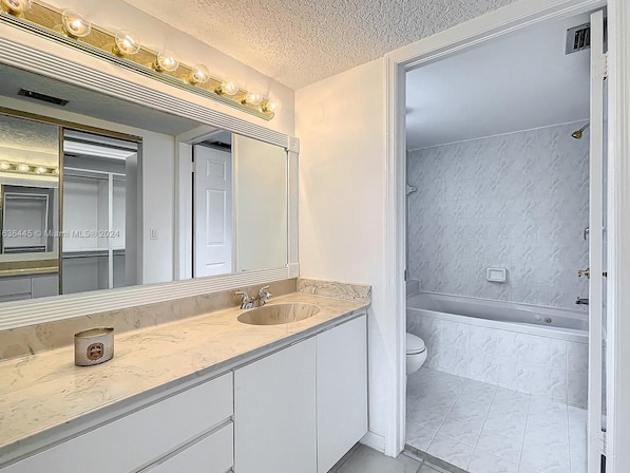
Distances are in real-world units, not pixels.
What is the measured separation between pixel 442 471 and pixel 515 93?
264cm

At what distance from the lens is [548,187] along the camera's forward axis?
302cm

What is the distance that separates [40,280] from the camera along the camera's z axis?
1.11 m

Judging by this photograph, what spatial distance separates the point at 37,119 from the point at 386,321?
1.82 metres

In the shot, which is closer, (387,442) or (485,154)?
(387,442)

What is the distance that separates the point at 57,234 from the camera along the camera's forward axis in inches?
45.5

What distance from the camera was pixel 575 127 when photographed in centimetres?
288

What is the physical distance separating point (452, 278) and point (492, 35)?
112 inches

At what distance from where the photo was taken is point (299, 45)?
63.6 inches

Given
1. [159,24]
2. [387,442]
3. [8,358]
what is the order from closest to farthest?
[8,358] < [159,24] < [387,442]

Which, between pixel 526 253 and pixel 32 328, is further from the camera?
pixel 526 253

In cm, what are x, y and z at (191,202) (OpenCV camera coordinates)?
(-66, -19, 162)

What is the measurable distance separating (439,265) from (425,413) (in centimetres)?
204

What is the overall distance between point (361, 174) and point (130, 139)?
1.21 meters

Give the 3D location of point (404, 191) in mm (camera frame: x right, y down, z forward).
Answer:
(541, -270, 1770)

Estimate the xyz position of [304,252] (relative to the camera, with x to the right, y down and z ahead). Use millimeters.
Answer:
(-70, 114, 2099)

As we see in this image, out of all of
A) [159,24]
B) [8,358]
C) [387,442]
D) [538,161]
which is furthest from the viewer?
[538,161]

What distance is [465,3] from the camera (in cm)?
132

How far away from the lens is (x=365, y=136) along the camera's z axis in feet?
5.85

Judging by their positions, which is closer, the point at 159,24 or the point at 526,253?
the point at 159,24

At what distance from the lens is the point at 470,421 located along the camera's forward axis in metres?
2.01

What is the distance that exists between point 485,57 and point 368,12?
95 centimetres

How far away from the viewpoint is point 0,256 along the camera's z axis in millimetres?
1045
